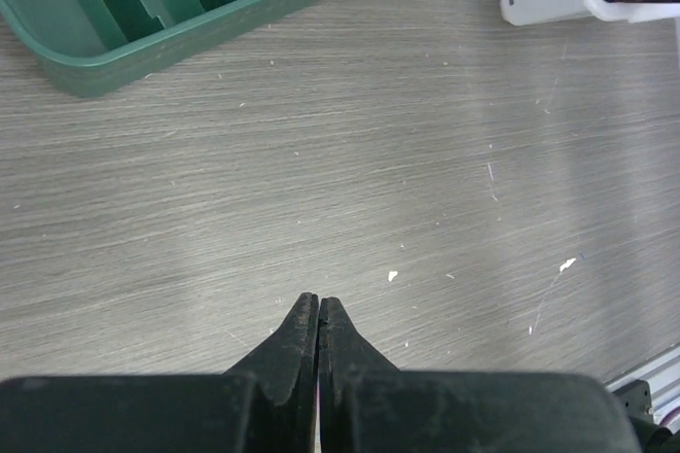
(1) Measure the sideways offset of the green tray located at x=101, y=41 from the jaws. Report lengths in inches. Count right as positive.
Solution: -5.4
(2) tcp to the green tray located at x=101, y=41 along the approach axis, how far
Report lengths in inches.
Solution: 7.8
